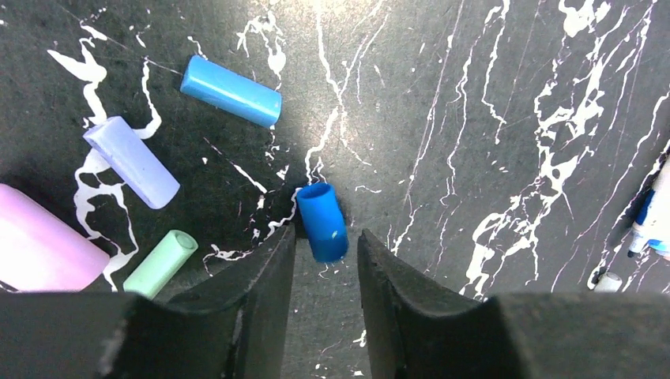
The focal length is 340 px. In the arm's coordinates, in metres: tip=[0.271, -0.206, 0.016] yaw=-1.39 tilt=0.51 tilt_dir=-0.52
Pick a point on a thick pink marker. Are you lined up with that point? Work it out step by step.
Thick pink marker: pixel (52, 260)
Where the gripper would land: (324, 235)
Error right in the image ≈ -0.092 m
Error up in the image ≈ 0.020 m (measured in the arm's xy plane; from this camera angle, the point appears below the landing spot)
Image right, in the arm's axes = (cos(yaw), sin(yaw)) = (cos(-1.39), sin(-1.39)) = (0.180, -0.984)
Image up, in the arm's axes = (-sin(yaw), cos(yaw)) = (0.984, 0.180)
Move = error right * image right + error up * image up = -0.092 * (0.180, -0.984) + 0.020 * (0.984, 0.180) = (0.003, 0.094) m
Target = tip + move = (0.271, -0.206) + (0.003, 0.094) = (0.274, -0.112) m
Length of the move = sqrt(0.003^2 + 0.094^2) = 0.094 m
Lined up (within 0.02 m)? 0.094 >= 0.02, so no
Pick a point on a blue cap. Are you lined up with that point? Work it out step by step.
Blue cap: pixel (317, 200)
Where the gripper would land: (324, 235)
Error right in the image ≈ -0.006 m
Error up in the image ≈ 0.023 m
Image right, in the arm's axes = (cos(yaw), sin(yaw)) = (cos(-1.39), sin(-1.39)) = (0.180, -0.984)
Image up, in the arm's axes = (-sin(yaw), cos(yaw)) = (0.984, 0.180)
Move = error right * image right + error up * image up = -0.006 * (0.180, -0.984) + 0.023 * (0.984, 0.180) = (0.022, 0.010) m
Target = tip + move = (0.271, -0.206) + (0.022, 0.010) = (0.293, -0.196) m
Length of the move = sqrt(0.022^2 + 0.010^2) = 0.024 m
Lined up (within 0.02 m)? 0.024 >= 0.02, so no
